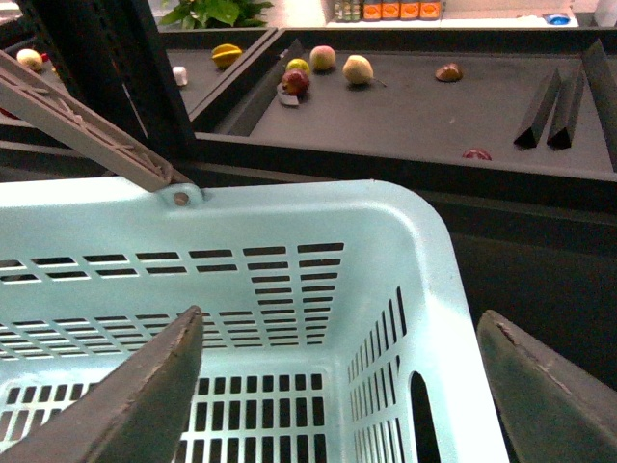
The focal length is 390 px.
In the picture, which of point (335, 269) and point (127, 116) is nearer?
point (335, 269)

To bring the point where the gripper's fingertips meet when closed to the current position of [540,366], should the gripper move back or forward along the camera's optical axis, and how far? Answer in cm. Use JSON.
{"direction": "back", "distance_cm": 2.2}

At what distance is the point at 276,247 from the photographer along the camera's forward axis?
222 mm

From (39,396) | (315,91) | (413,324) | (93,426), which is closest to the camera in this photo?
(93,426)

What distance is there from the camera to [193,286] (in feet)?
0.79

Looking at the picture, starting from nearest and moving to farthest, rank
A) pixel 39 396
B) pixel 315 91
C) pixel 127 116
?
1. pixel 39 396
2. pixel 127 116
3. pixel 315 91

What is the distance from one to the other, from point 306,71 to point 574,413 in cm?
121.1

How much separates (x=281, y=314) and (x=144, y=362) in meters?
0.20

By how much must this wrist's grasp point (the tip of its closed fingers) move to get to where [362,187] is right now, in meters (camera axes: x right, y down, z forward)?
(0.020, -0.048, 0.101)

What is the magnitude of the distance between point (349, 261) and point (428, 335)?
74 mm

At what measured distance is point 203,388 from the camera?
333 millimetres

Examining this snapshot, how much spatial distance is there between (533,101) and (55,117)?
1.08m

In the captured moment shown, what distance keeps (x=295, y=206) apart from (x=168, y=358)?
4.88 inches

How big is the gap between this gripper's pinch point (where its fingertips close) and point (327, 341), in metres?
0.24

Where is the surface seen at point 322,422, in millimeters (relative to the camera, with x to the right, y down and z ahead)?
(12, 159, 325)

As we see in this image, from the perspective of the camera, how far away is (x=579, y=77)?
1.00 meters

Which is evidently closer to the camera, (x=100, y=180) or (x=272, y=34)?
(x=100, y=180)

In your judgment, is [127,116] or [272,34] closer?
[127,116]

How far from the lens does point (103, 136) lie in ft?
0.53

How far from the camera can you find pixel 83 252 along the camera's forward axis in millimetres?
211

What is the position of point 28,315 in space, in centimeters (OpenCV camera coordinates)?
(-19.6, 5.6, 26.6)

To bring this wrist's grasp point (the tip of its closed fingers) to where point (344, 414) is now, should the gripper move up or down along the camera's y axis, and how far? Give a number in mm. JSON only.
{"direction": "down", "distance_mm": 127}

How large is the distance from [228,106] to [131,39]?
0.40 m

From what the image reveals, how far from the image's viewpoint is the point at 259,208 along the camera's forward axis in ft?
0.64

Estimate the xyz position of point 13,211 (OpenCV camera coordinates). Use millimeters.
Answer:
(-146, -12, 187)

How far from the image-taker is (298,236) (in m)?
0.21

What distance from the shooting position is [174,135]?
0.84 m
